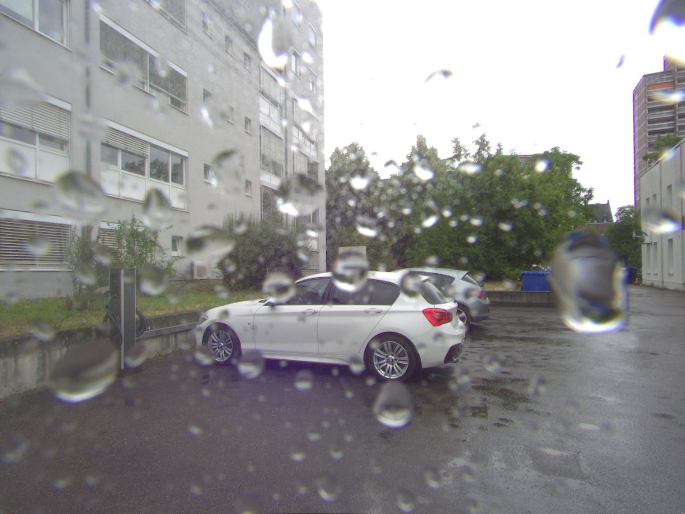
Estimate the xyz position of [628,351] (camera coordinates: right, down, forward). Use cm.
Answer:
(538, 172, 826)

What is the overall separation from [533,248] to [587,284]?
5.17m

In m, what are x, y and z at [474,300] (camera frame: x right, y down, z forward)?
(3.11, 0.98, 10.14)

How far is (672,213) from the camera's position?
30.0 meters

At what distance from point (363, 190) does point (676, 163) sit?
22.5 meters

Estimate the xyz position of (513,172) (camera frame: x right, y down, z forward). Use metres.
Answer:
(9.22, -4.36, 23.41)

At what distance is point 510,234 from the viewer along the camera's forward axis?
74.3 feet

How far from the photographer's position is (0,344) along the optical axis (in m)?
4.51

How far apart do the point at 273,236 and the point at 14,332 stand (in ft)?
27.7

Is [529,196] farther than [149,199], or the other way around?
[529,196]

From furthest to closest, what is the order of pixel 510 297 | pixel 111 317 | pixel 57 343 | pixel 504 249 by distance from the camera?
pixel 504 249, pixel 510 297, pixel 111 317, pixel 57 343

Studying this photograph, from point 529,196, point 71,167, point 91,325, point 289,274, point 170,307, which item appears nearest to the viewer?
point 91,325

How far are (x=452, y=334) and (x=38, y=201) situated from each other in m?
10.7

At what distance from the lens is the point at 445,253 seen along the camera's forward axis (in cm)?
2362

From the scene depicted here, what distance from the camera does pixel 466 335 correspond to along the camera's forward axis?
5.86 m

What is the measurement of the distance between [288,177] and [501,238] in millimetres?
12514

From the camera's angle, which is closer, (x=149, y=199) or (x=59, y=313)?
(x=59, y=313)

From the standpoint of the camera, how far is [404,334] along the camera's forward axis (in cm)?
544

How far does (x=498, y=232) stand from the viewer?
2479 centimetres

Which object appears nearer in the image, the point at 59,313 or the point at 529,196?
the point at 59,313

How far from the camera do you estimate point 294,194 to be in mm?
26377

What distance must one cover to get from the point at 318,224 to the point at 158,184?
645 inches

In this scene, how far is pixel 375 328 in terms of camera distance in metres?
5.59
